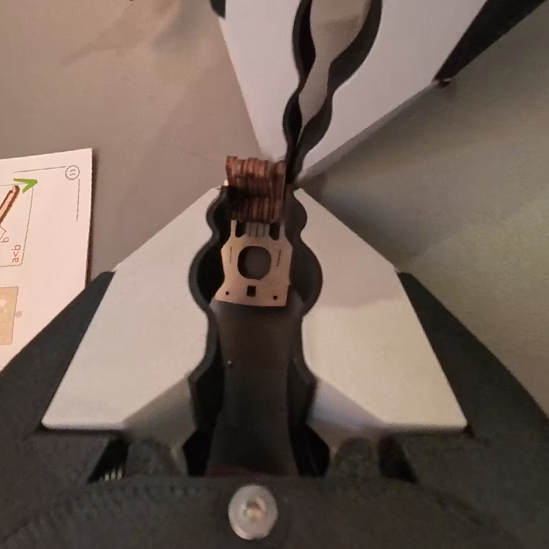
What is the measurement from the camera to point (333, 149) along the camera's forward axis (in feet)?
0.41

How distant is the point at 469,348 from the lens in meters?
0.08

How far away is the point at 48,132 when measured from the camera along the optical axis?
16.7 centimetres

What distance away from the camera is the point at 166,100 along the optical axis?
16.7 cm

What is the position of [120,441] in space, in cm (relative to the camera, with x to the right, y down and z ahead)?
(-2.4, 2.6, 6.4)

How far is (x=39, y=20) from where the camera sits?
0.581ft

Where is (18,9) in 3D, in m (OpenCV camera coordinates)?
(-0.128, -0.133, 0.179)

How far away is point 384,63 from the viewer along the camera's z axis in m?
0.10

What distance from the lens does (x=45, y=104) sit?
0.17 m

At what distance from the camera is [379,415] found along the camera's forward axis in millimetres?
67

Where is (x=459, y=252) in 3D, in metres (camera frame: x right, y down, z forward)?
(0.068, -0.009, 0.151)

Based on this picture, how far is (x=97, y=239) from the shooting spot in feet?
0.52

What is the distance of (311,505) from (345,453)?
1.1cm
